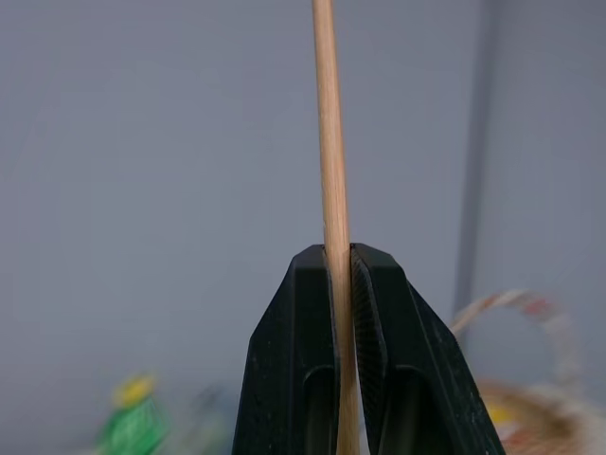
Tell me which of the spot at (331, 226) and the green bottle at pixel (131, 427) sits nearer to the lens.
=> The spot at (331, 226).
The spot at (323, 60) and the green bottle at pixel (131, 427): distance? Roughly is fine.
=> 0.41 metres.
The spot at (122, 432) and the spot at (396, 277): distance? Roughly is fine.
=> 0.42 metres.
